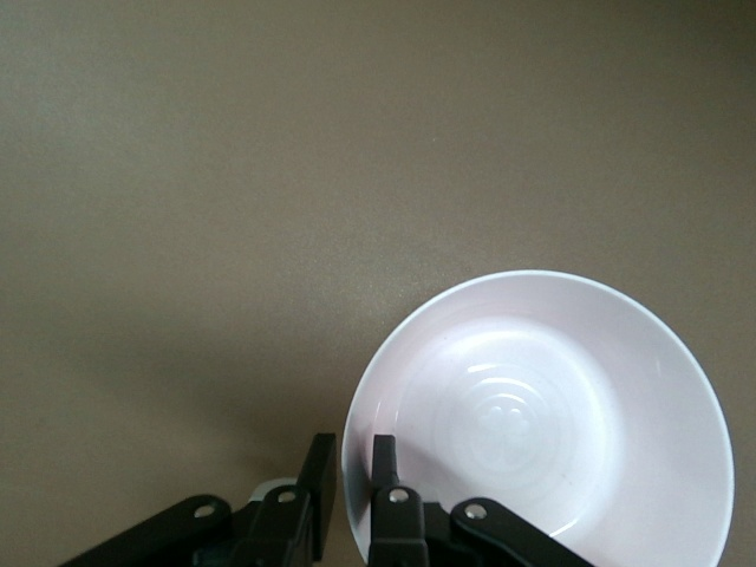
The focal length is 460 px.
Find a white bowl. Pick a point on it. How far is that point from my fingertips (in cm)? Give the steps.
Where the fingertips would meet: pixel (352, 461), depth ~ 16.4 cm
White bowl: pixel (532, 390), depth ~ 17.9 cm
Ahead = object depth - fingertip depth = 17.9 - 16.4 = 1.5 cm
Right of the fingertips ~ 6.9 cm
Down from the fingertips ~ -2.2 cm
Straight-line distance = sqrt(ahead**2 + right**2 + down**2) = sqrt(1.5**2 + 6.9**2 + (-2.2)**2) = 7.4 cm
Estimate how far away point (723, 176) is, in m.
0.198
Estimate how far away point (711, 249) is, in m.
0.195
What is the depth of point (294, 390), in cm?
19.2
